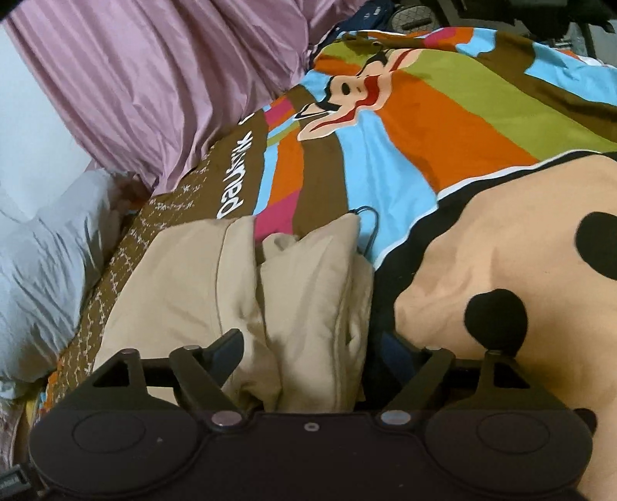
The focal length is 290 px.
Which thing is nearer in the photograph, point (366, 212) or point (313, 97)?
point (366, 212)

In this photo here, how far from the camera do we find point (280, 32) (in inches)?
34.52

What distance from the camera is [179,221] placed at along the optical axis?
61.3 centimetres

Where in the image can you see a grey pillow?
[42, 251]

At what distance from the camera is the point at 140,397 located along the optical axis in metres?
0.056

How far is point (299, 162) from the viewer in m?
0.437

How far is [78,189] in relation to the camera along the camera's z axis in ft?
2.782

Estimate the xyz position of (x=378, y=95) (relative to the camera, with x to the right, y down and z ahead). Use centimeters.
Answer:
(10.8, -27.7, 40.2)

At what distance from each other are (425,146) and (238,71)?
103.7 cm

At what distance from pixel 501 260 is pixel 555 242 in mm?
33

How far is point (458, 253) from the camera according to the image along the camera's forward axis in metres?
0.152

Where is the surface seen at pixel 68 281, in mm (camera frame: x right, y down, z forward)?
(-791, 51, 690)

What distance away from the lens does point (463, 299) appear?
0.448 feet

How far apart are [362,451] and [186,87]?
3.802 feet

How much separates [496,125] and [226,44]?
1.097 metres

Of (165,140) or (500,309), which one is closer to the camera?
(500,309)

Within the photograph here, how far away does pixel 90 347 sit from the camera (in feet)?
1.637

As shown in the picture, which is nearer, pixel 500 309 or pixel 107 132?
pixel 500 309
